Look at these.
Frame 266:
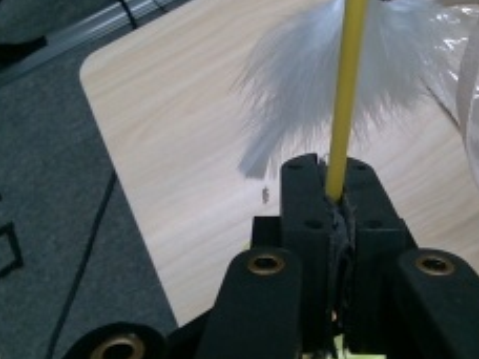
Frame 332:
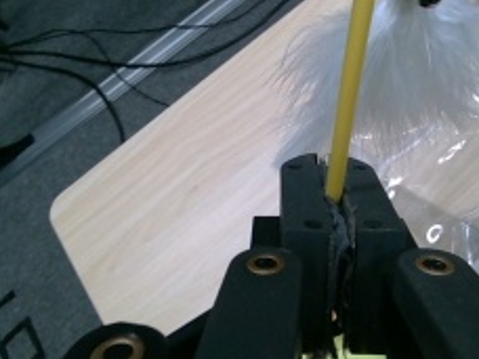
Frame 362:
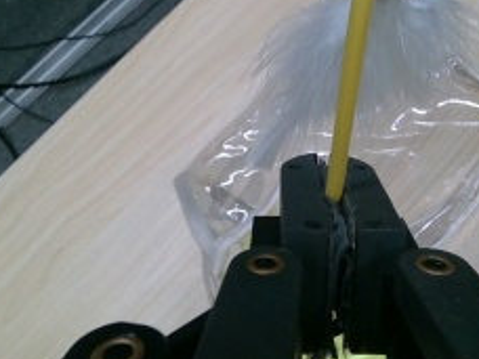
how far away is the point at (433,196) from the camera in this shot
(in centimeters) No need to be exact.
around 37 cm
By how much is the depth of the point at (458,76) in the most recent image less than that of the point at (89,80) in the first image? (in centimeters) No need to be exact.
9 cm
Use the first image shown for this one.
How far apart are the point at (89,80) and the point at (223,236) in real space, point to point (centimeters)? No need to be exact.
around 21 cm
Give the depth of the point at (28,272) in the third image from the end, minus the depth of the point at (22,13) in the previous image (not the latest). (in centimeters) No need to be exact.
-44 cm
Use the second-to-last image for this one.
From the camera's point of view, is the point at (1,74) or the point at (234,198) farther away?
the point at (1,74)
